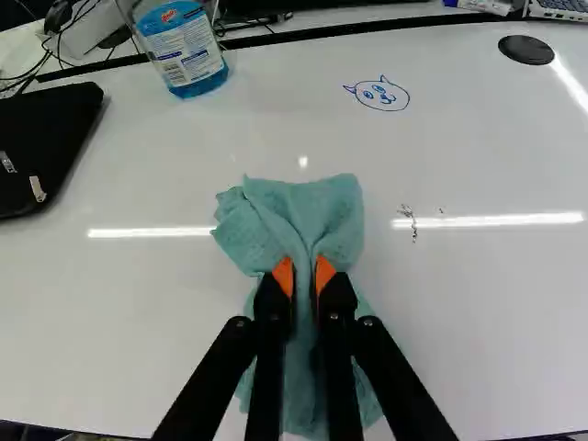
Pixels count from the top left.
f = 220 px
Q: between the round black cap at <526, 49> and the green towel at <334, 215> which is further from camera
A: the round black cap
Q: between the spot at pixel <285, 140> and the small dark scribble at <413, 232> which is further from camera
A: the spot at pixel <285, 140>
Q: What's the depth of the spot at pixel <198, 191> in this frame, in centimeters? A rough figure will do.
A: around 30 cm
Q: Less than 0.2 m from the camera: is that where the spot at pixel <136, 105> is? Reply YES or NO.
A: NO
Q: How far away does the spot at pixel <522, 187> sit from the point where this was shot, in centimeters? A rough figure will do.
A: around 25 cm
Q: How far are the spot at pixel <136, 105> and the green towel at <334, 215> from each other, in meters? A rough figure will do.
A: around 0.44 m
